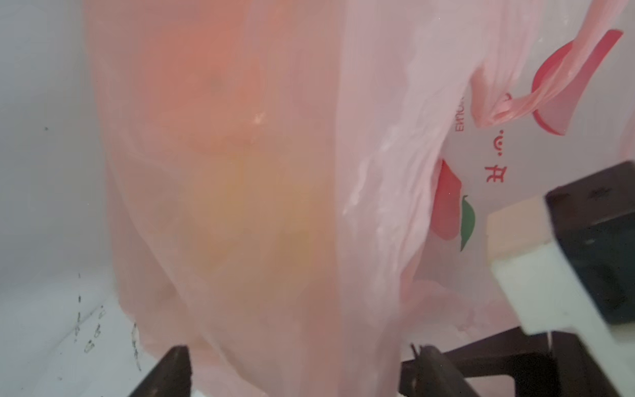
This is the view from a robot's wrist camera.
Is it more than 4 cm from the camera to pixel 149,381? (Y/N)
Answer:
Y
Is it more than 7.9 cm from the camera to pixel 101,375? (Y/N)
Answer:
Y
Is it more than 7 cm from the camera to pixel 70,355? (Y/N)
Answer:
Y
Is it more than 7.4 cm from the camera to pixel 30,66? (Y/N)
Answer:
Y
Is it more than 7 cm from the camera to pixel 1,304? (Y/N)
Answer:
Y
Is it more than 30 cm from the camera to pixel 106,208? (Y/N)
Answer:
N
